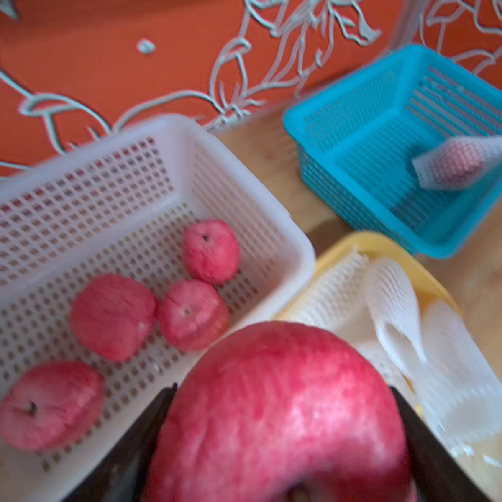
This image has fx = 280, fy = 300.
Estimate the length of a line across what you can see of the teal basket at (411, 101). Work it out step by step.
Actual size ≈ 26.5 cm
Edges: (335, 83), (490, 208)
Size in the image = √((490 − 335)² + (208 − 83)²) = 199 px
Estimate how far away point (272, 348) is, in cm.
7.7
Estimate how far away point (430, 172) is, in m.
0.467
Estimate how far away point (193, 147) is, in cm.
34.9
